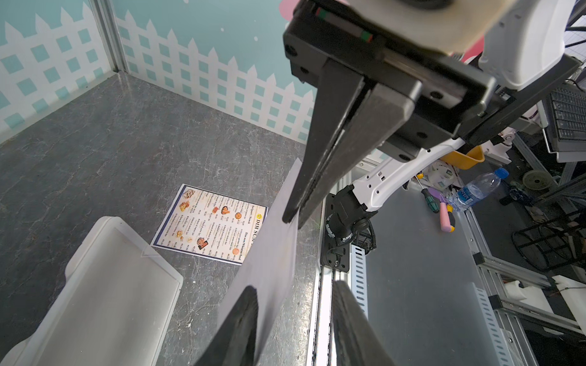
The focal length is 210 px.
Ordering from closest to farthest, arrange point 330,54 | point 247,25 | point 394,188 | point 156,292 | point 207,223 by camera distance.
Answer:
point 330,54 < point 156,292 < point 394,188 < point 207,223 < point 247,25

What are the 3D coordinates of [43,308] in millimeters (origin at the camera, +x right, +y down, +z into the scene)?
(-377, 177, 326)

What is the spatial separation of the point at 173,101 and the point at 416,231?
32.82 inches

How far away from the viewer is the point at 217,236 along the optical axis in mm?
465

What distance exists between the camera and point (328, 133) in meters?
0.109

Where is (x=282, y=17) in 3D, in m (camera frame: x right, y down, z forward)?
(-0.027, -0.385, 0.522)

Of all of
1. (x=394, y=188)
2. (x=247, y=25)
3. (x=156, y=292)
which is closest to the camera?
(x=156, y=292)

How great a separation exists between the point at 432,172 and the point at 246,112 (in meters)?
0.716

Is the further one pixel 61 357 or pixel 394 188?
pixel 394 188

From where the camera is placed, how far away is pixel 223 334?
0.068 m

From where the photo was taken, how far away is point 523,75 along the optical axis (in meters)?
0.243

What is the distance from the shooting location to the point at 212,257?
1.441 feet

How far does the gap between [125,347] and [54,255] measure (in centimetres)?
24.0

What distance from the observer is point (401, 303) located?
507mm

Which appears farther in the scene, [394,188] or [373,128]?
[394,188]

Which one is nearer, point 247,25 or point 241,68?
point 247,25

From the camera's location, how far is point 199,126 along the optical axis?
2.066ft

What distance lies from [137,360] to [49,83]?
0.646 metres

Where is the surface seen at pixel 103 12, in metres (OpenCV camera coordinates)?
(-0.520, -0.437, 0.571)

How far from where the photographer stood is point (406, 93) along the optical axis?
0.101 meters

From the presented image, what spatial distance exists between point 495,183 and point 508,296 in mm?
303

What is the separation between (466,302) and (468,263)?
0.125 m

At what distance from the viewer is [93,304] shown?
21.2cm
